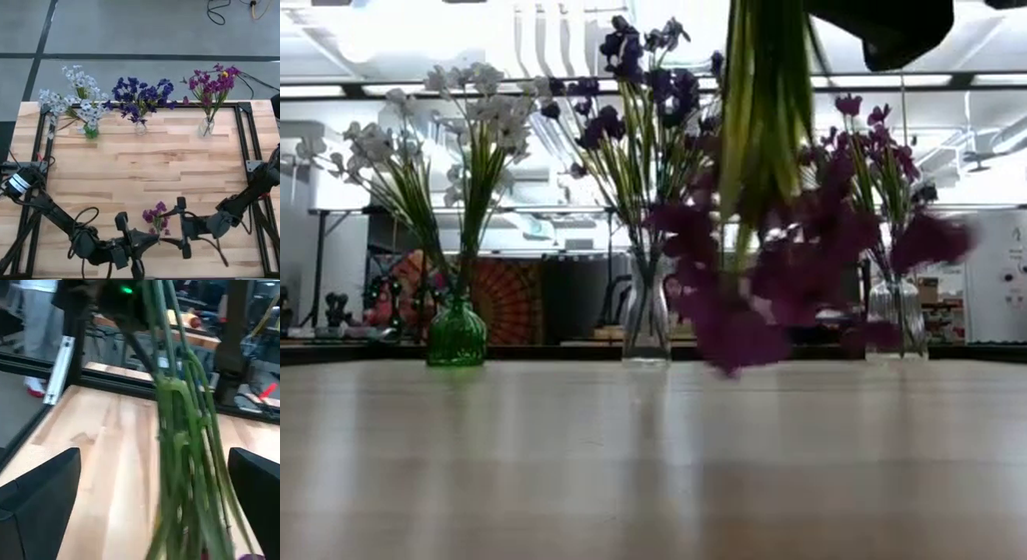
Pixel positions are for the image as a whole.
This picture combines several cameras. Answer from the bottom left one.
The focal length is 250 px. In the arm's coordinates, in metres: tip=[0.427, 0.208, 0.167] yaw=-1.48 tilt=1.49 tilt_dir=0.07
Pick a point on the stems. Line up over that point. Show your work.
Stems: at (185, 436)
Spot straight below the gripper: (161, 459)
Gap right in the picture ≈ 0.006 m
Gap up in the picture ≈ -0.003 m
Picture right, in the arm's axes = (cos(yaw), sin(yaw)) = (cos(-1.48), sin(-1.48)) = (0.091, -0.996)
Picture up, in the arm's axes = (-sin(yaw), cos(yaw)) = (0.996, 0.091)
Move = gap right * picture right + gap up * picture up = 0.006 * (0.091, -0.996) + (-0.003) * (0.996, 0.091) = (-0.002, -0.006) m
Target = tip + move = (0.427, 0.208) + (-0.002, -0.006) = (0.425, 0.202) m
Distance to move = sqrt((-0.002)^2 + (-0.006)^2) = 0.006 m
Already lined up (within 0.02 m)? 0.006 < 0.02, so yes
